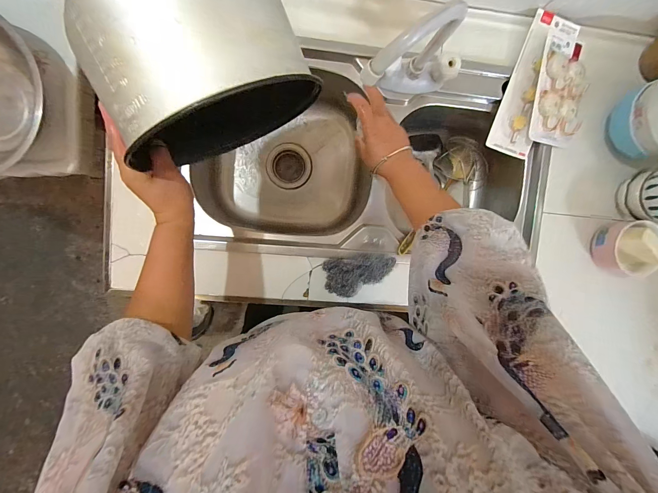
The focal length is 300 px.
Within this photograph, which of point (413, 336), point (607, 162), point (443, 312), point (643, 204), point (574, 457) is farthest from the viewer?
point (607, 162)

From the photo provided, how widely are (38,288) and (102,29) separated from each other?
1.50 meters

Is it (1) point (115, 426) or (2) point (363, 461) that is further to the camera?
(1) point (115, 426)

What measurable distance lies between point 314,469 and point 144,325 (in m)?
0.24

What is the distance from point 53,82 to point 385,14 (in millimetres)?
593

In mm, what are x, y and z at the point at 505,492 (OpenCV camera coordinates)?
(98, 137, 166)

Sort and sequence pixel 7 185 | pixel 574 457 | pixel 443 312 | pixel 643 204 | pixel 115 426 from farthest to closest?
pixel 7 185
pixel 643 204
pixel 443 312
pixel 115 426
pixel 574 457

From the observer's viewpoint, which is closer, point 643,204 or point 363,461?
point 363,461

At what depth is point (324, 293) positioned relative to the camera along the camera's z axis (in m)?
0.58

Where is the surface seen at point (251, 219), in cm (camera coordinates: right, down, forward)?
(-19.2, -6.7, 74.1)

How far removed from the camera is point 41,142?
53.3 centimetres

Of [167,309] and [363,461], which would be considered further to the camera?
[167,309]

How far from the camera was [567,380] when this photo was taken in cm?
21.8

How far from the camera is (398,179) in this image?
45.1 centimetres

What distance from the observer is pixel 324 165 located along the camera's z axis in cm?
74.8

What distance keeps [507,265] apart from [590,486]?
0.701 feet

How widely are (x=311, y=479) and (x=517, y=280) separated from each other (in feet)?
0.91

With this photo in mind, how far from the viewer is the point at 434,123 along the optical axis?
0.72m

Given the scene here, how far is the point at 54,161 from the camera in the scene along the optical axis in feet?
1.80

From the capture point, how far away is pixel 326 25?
55.7cm

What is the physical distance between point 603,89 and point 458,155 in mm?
307

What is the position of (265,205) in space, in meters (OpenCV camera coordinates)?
(-0.160, -0.102, 0.747)

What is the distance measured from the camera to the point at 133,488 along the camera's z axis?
196 mm
